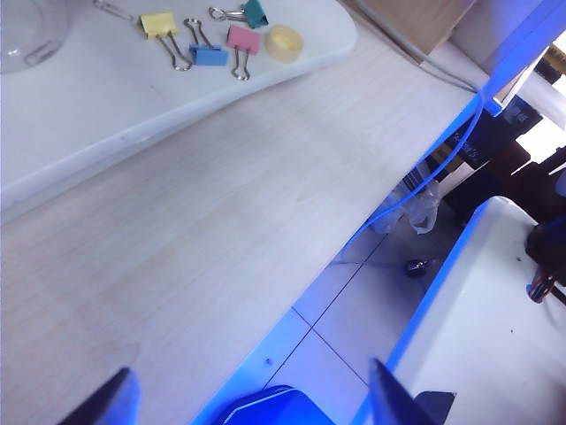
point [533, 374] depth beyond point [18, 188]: 133 millimetres.
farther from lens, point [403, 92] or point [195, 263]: Point [403, 92].
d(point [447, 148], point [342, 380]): 749 millimetres.
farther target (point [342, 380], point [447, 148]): Point [447, 148].
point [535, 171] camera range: 1392 millimetres.
